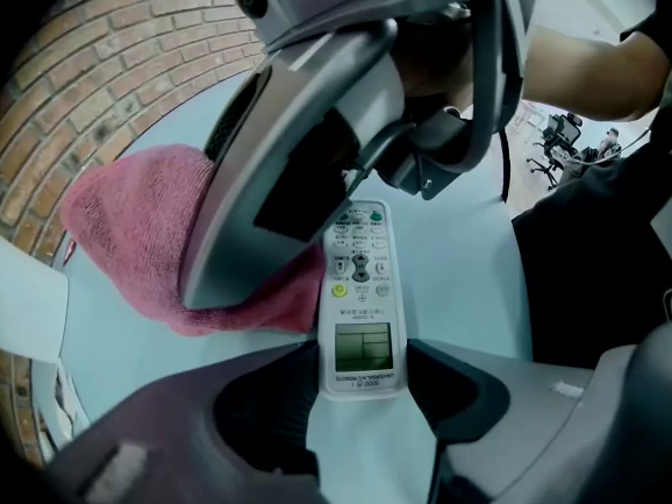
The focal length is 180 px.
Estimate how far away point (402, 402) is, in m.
0.086
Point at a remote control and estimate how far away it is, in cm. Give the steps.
Location: (362, 302)
Edge pixels: (321, 301), (401, 298)
Size in the image = √((401 - 321)² + (301 - 298)²) = 80 px
True size ≈ 3.6 cm
Distance from the camera = focal length × true size / size in the image = 180 × 3.6 / 80 = 8.1 cm
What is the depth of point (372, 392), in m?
0.061
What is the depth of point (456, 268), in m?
0.132
